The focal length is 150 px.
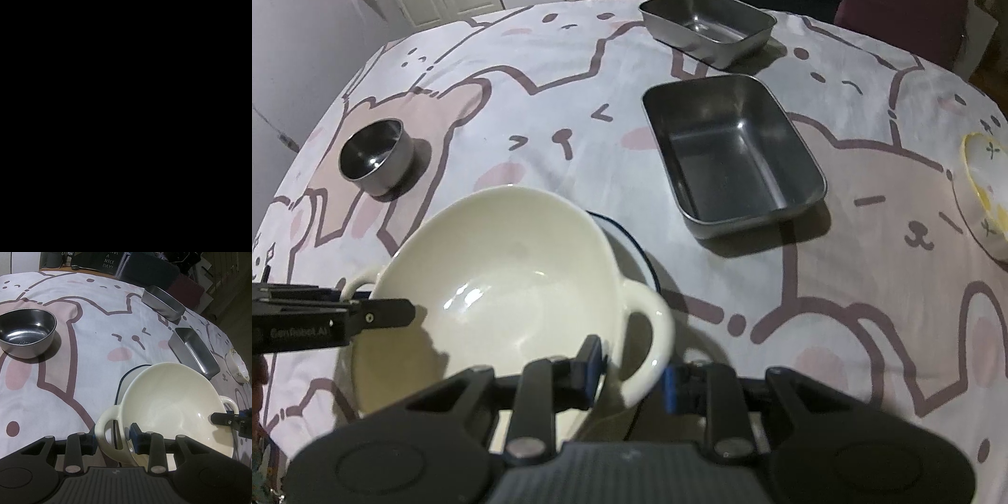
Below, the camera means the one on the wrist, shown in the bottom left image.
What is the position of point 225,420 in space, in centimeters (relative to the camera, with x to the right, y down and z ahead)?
(15.4, 5.9, 17.6)

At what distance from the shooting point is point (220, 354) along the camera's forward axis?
18.99 inches

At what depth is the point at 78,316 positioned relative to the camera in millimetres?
276

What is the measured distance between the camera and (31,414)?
0.156 m

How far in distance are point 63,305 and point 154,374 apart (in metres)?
0.255

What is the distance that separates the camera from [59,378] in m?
0.196

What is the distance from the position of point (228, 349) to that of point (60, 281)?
2.404 feet

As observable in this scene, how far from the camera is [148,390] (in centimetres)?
19.1

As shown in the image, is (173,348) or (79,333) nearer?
(79,333)

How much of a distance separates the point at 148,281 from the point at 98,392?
3.687 ft

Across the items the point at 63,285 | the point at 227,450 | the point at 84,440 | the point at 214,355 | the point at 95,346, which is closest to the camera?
the point at 84,440

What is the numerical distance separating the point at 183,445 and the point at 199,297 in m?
2.404

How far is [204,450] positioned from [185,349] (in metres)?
0.264

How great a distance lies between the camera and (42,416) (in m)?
0.160

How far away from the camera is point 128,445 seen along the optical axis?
0.124m

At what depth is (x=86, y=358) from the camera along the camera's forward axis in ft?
0.756

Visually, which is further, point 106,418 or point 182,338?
point 182,338

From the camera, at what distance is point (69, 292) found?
1.021 feet

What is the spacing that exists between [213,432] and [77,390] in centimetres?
22.4

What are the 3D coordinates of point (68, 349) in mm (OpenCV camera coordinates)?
(-96, -51, 227)

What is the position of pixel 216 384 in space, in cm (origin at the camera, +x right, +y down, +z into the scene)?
(26.3, 1.2, 36.1)

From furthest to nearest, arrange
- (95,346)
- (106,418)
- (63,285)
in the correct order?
(63,285)
(95,346)
(106,418)

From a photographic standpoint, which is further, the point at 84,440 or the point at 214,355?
the point at 214,355
